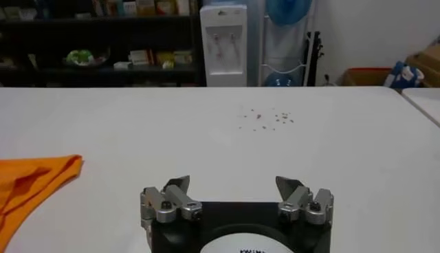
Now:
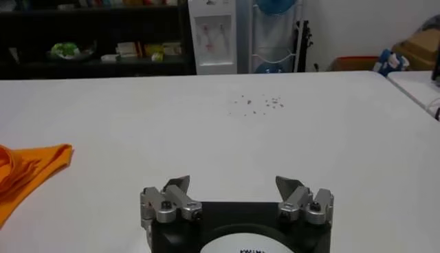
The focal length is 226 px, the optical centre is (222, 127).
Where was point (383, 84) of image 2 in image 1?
[395, 101]
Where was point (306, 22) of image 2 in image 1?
[318, 33]
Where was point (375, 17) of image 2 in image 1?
[388, 29]
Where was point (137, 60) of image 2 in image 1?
[148, 68]
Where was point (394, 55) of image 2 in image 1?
[408, 67]
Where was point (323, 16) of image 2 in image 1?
[334, 28]
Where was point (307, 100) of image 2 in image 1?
[318, 116]
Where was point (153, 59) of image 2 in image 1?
[164, 67]
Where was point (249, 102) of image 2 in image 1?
[258, 116]
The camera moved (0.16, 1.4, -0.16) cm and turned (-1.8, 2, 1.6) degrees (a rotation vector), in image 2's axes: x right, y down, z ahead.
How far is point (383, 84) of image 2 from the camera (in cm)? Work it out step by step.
Match in image 1: (395, 101)
Lens distortion: small
Without the rotation = (395, 101) rotated by (1.8, -2, -1.6) degrees = (383, 90)
Disparity in y = 90 - 84 = 6 px, too small to triangulate
Estimated depth: about 52.1 cm
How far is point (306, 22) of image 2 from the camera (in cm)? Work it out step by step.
Match in image 1: (318, 33)
Lens distortion: small
Without the rotation = (318, 33) rotated by (1.8, -2, -1.6) degrees = (307, 23)
Disparity in x = 307 - 306 = 1 px, too small to triangulate
Estimated depth: about 167.5 cm
